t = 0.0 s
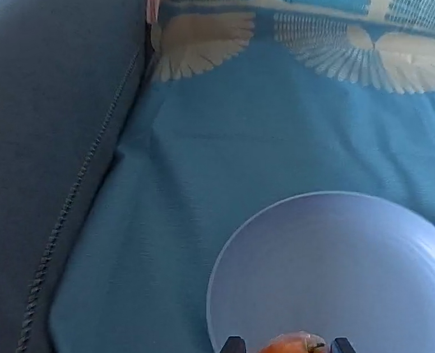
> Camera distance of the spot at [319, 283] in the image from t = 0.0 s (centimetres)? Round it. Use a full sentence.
The photo places the spot at [319, 283] in the image from t = 0.0 s at a depth of 29 cm.
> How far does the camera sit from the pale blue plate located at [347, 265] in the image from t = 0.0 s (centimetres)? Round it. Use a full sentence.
Measured from the camera, the pale blue plate located at [347, 265] in the image from t = 0.0 s is 29 cm away.
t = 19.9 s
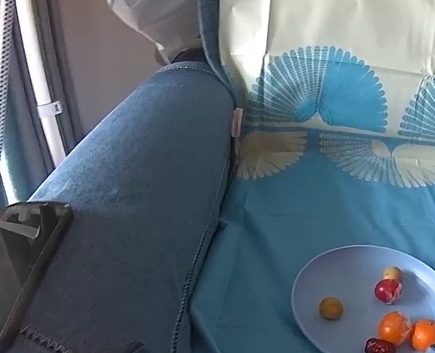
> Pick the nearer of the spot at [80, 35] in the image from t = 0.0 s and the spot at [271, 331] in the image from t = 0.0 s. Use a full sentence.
Between the spot at [80, 35] in the image from t = 0.0 s and the spot at [271, 331] in the image from t = 0.0 s, the one more in the foreground is the spot at [271, 331] in the image from t = 0.0 s.
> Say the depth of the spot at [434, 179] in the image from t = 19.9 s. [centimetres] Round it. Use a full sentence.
The distance from the camera to the spot at [434, 179] in the image from t = 19.9 s comes out to 68 cm.
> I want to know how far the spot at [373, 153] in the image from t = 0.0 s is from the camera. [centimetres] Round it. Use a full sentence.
In camera coordinates, the spot at [373, 153] in the image from t = 0.0 s has a depth of 39 cm.
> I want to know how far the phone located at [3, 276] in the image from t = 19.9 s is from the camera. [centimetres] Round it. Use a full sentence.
Along the camera's viewing axis, the phone located at [3, 276] in the image from t = 19.9 s is 29 cm out.
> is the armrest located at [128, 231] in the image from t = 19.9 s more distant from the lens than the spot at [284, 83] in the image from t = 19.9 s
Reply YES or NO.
NO
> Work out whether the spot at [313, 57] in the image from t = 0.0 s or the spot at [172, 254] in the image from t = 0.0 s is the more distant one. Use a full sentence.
Between the spot at [313, 57] in the image from t = 0.0 s and the spot at [172, 254] in the image from t = 0.0 s, the greater distance from the camera belongs to the spot at [313, 57] in the image from t = 0.0 s.
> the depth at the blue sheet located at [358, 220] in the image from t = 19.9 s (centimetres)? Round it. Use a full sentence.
The camera sees the blue sheet located at [358, 220] in the image from t = 19.9 s at a depth of 60 cm.
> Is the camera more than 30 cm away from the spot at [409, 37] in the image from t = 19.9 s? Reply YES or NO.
YES
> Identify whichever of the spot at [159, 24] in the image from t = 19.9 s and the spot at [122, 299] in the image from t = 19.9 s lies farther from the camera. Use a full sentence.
Of the pair the spot at [159, 24] in the image from t = 19.9 s and the spot at [122, 299] in the image from t = 19.9 s, the one farther out is the spot at [159, 24] in the image from t = 19.9 s.
